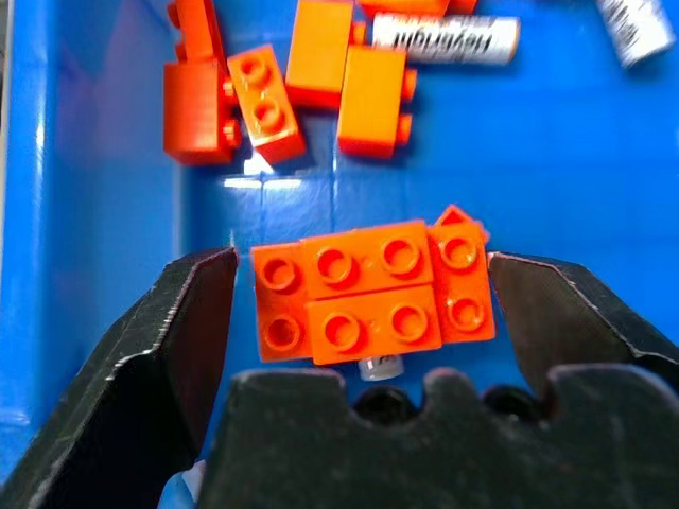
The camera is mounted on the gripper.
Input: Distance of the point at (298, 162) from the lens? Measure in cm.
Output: 14.5
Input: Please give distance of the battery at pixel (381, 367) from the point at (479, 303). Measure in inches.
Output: 1.4
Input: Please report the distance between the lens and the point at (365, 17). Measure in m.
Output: 0.146
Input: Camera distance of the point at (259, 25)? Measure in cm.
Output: 15.3
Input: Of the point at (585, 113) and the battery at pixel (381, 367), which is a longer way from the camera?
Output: point at (585, 113)
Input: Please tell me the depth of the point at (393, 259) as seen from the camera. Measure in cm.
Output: 10.9
